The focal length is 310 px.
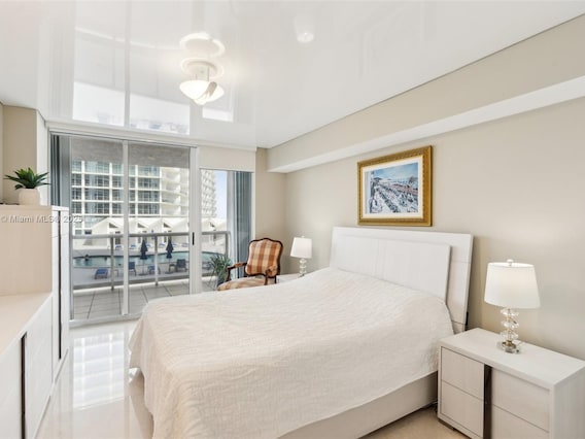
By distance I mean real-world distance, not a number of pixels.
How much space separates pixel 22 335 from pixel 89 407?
1.07m

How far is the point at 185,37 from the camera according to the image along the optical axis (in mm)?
1907

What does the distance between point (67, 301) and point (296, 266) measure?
307 centimetres

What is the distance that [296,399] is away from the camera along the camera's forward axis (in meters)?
1.75

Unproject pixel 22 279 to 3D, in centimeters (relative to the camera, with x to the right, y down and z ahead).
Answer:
(-207, 46, 232)

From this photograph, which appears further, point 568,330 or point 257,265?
point 257,265

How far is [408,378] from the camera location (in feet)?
7.24

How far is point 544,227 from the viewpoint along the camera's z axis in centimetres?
226

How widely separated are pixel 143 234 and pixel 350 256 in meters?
2.90

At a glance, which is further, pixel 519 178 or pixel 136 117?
pixel 136 117

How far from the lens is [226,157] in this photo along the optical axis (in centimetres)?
479

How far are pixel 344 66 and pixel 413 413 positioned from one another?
2.62m

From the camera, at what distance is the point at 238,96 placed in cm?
291

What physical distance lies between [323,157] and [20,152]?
10.7 ft

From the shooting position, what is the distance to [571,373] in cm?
184

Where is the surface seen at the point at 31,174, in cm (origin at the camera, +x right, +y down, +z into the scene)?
(-224, -39, 261)

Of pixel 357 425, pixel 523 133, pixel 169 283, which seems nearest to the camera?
pixel 357 425

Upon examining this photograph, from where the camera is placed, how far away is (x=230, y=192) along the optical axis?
198 inches

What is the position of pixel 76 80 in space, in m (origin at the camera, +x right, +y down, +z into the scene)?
(-1.75, -1.12, 2.47)

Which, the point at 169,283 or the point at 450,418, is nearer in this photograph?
the point at 450,418

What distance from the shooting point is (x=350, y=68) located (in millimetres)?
2371

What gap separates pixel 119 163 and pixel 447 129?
3972 mm

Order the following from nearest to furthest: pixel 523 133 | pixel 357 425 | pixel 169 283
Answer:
pixel 357 425
pixel 523 133
pixel 169 283
